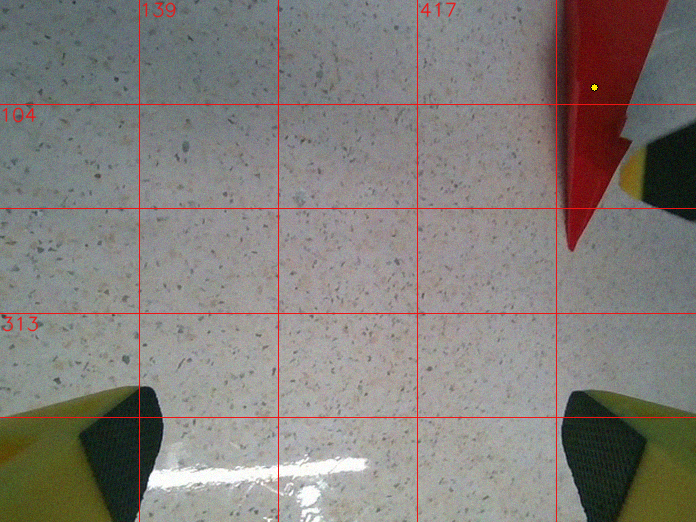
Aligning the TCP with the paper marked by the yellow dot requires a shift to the right.
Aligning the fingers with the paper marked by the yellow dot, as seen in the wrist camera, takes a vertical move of 3 centimetres up.
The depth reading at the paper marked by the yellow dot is 33 centimetres.
